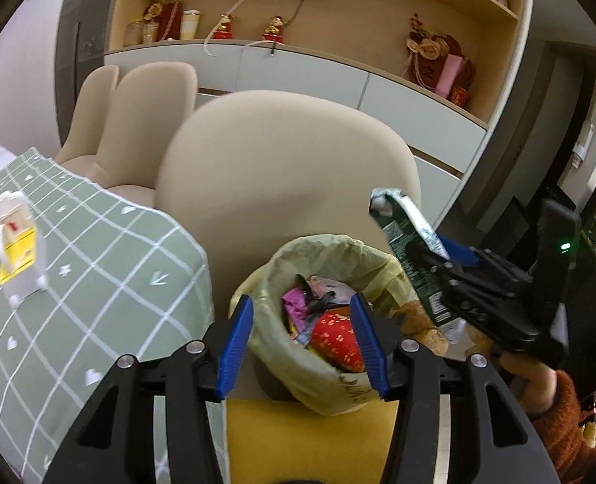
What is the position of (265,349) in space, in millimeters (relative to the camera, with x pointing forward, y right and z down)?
(236, -35, 112)

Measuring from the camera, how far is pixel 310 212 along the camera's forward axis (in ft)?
1.091

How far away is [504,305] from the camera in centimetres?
11.9

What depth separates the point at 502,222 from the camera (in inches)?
49.11

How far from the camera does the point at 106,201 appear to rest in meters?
0.218

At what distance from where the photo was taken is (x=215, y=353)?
0.248ft

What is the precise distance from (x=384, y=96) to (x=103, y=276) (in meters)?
0.765

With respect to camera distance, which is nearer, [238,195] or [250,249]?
[238,195]

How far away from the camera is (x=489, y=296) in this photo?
13.0 cm

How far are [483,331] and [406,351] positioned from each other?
10.9cm

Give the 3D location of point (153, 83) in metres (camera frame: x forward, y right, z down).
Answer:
(0.547, -0.462, -0.505)

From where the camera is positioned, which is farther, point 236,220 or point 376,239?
point 376,239

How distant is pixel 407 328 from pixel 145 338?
27.8 centimetres

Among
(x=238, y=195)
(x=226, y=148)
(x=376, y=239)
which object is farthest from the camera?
(x=376, y=239)

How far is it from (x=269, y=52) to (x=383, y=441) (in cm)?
98.1

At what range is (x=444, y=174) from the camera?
0.680 m

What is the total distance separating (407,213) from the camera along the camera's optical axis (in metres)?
0.204

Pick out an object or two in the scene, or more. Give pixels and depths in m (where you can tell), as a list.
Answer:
- carton (399, 245): 0.214 m
- green checked cloth (85, 290)
- small clear container (15, 247)
- pale yellow bag (344, 249): 0.360 m
- beige chair (287, 179): 0.303 m
- red cup (338, 340): 0.261 m
